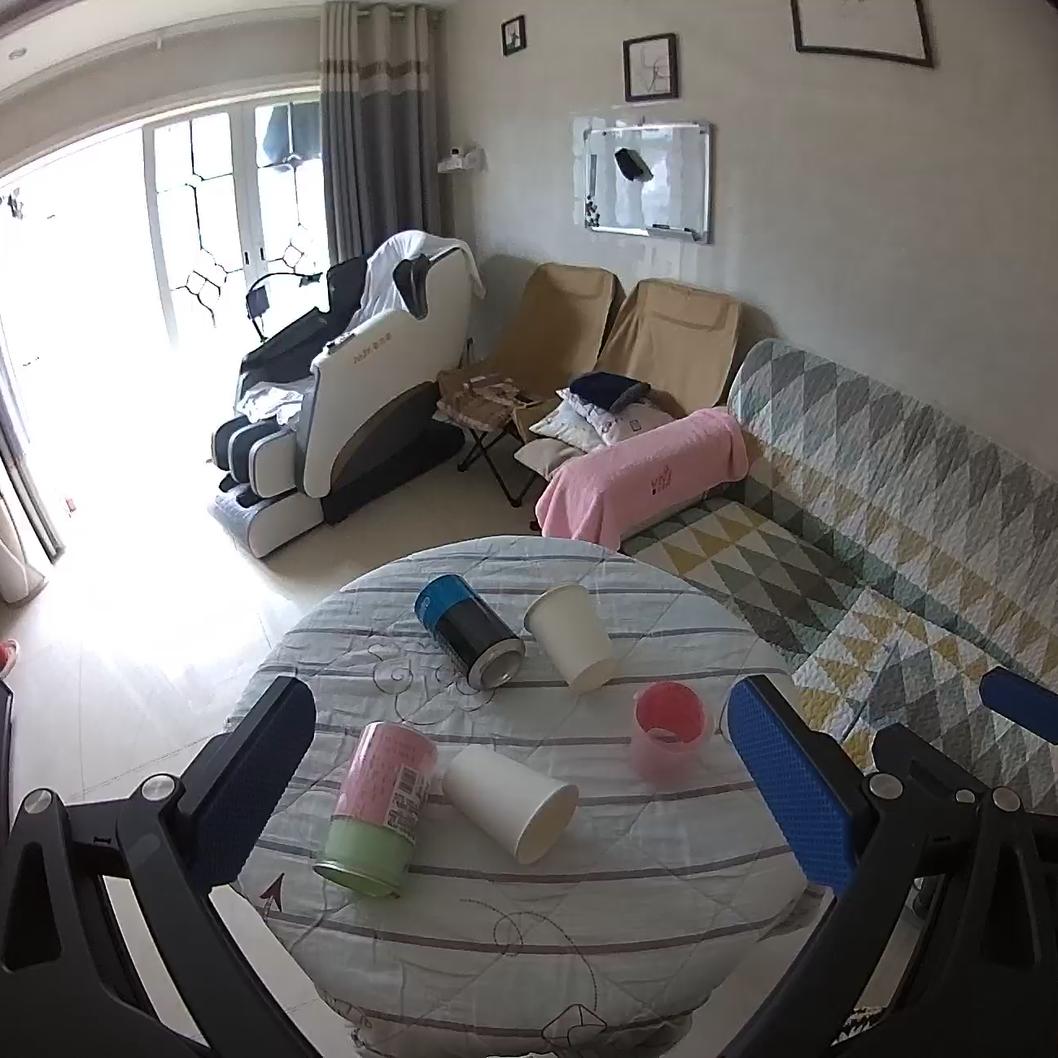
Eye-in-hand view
distant one of the pink blanket seen at x=603, y=494, the pink-labelled can seen at x=386, y=784 - The pink blanket.
est. length of the blue-black can seen at x=454, y=615 - 12.4 cm.
width (the pink blanket seen at x=603, y=494) - 19.4 cm.
